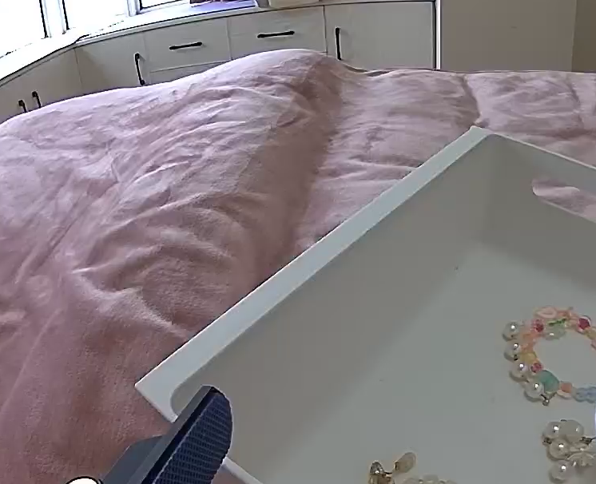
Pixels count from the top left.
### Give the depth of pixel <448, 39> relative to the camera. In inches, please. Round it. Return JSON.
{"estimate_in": 48}

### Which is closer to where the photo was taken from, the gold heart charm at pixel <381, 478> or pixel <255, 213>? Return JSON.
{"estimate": "gold heart charm at pixel <381, 478>"}

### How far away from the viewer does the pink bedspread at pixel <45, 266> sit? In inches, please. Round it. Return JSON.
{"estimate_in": 18}

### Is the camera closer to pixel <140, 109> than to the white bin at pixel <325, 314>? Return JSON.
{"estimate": false}

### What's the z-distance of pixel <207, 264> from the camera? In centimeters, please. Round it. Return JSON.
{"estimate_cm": 36}

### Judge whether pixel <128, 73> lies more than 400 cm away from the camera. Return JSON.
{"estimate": false}

